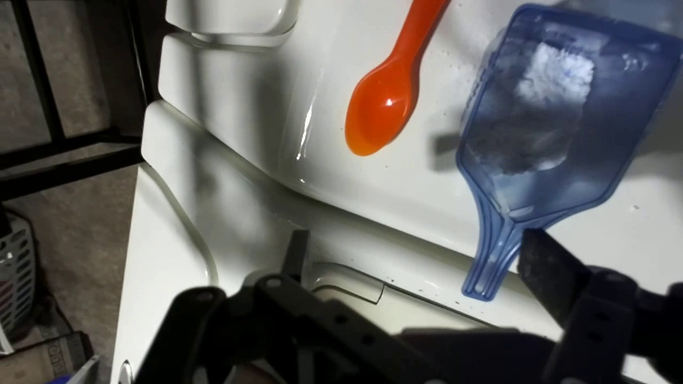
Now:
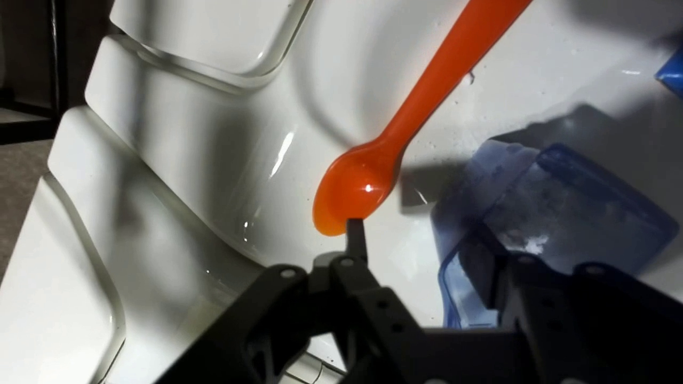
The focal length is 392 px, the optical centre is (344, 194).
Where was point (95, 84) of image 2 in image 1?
[163, 77]
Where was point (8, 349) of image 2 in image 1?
[139, 312]
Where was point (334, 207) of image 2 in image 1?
[363, 129]
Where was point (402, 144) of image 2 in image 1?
[414, 56]
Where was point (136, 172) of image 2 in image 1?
[205, 142]
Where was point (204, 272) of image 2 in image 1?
[272, 215]
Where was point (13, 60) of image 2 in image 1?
[113, 101]
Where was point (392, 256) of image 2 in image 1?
[429, 171]
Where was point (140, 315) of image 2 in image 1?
[226, 261]
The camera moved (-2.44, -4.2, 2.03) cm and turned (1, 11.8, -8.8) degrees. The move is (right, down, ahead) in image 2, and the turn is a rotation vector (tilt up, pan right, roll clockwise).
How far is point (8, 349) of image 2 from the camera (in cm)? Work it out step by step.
Match in image 1: (139, 312)
Lens distortion: small
Without the rotation = (139, 312) rotated by (-1, -11.8, 8.8) degrees = (1, 293)
Parallax in y = 293 - 349 = -56 px
Pixels from centre = 293 - 194 = 99 px
Depth = (focal length * move down - pixels from centre * move ahead) / parallax = (392 * (-4.2) - 99 * 2.03) / (-56) = (-1646.4 - 200.97) / (-56) = -1847.37 / (-56) = 33.0 cm
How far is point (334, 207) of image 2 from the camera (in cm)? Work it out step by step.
Match in image 1: (363, 129)
Lens distortion: small
Without the rotation = (363, 129) rotated by (-1, -11.8, 8.8) degrees = (291, 133)
Parallax in y = 133 - 207 = -74 px
Pixels from centre = 133 - 194 = -61 px
Depth = (focal length * move down - pixels from centre * move ahead) / parallax = (392 * (-4.2) - (-61) * 2.03) / (-74) = (-1646.4 - (-123.83)) / (-74) = -1522.57 / (-74) = 20.6 cm
